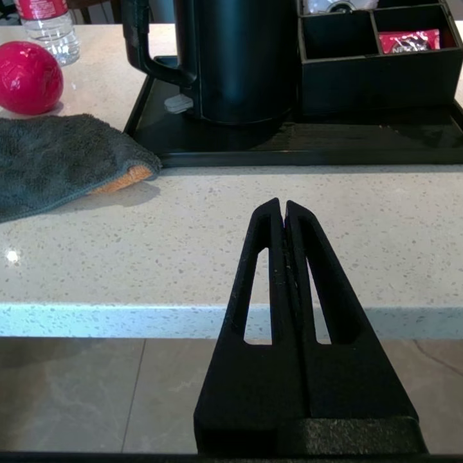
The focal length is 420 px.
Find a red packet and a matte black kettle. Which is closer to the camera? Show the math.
Red packet: at (418, 40), depth ≈ 47.3 cm
Matte black kettle: at (233, 74), depth ≈ 42.7 cm
Depths: 42.7 < 47.3
Answer: matte black kettle
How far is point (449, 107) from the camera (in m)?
0.47
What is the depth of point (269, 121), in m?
0.47
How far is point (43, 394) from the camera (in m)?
1.20
